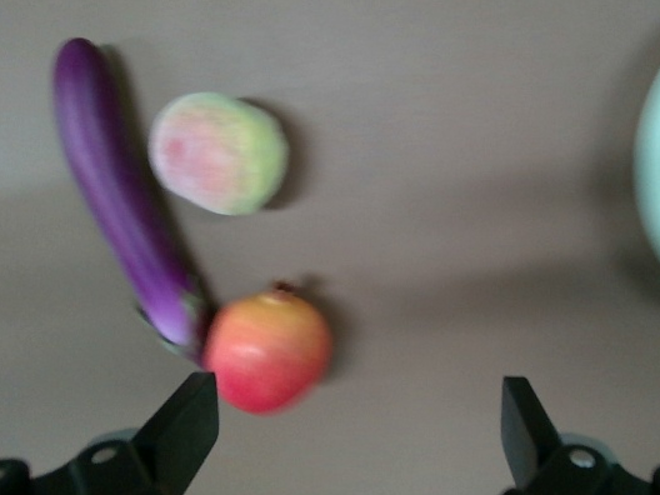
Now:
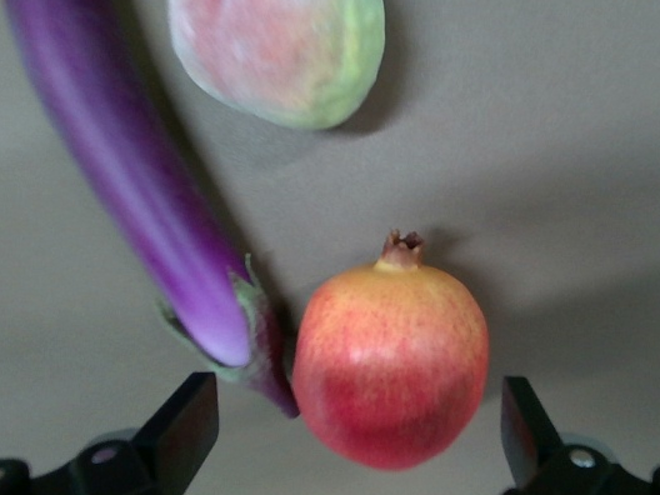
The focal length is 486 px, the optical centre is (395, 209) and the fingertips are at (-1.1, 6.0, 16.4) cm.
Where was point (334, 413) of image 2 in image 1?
[228, 382]
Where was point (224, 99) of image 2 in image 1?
[184, 197]
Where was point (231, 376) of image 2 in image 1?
[176, 351]
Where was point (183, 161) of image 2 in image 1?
[159, 214]
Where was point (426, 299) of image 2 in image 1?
[287, 324]
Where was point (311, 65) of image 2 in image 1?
[231, 193]
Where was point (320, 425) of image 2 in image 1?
[222, 388]
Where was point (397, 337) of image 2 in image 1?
[267, 345]
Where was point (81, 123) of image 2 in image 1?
[96, 190]
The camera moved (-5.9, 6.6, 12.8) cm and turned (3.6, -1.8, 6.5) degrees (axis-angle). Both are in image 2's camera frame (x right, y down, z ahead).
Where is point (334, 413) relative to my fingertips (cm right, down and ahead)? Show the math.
In image 1: (228, 382)
Lens distortion: small
With the camera's turn undone = (228, 382) rotated by (-3.6, 1.8, -6.5) degrees = (263, 433)
Shift in x = 263 - 334 = -71 px
Pixels from centre = 263 - 395 = -132 px
Depth = (focal length * move right - pixels from centre * move ahead) / shift = (486 * (-5.9) - (-132) * 12.8) / (-71) = (-2867.4 - (-1689.6)) / (-71) = -1177.8 / (-71) = 16.6 cm
Right of the camera = (x - centre x) * depth / focal length = (334 - 395) * 16.6 / 486 = -2.1 cm
Down from the camera = (y - centre y) * depth / focal length = (413 - 209) * 16.6 / 486 = 7.0 cm
From the fingertips = (right, down, depth) - fingertips = (-2.1, 7.0, 16.6) - (-1.1, 6.0, 16.4) = (-1.0, 1.0, 0.2) cm
If I closed now, would that point be between the fingertips? maybe
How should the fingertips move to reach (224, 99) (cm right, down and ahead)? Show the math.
In image 1: (184, 197)
Lens distortion: small
With the camera's turn undone = (184, 197) rotated by (-3.6, 1.8, -6.5) degrees = (203, 250)
Shift in y = 250 - 99 = 151 px
Pixels from centre = 250 - 209 = 41 px
Depth = (focal length * move down - pixels from centre * move ahead) / shift = (486 * 6.6 - 41 * 12.8) / 151 = (3207.6 - 524.8) / 151 = 2682.8 / 151 = 17.8 cm
Right of the camera = (x - centre x) * depth / focal length = (224 - 395) * 17.8 / 486 = -6.3 cm
Down from the camera = (y - centre y) * depth / focal length = (99 - 209) * 17.8 / 486 = -4.0 cm
From the fingertips = (right, down, depth) - fingertips = (-6.3, -4.0, 17.8) - (-1.1, 6.0, 16.4) = (-5.2, -10.0, 1.4) cm
If I closed now, would that point be between the fingertips? no
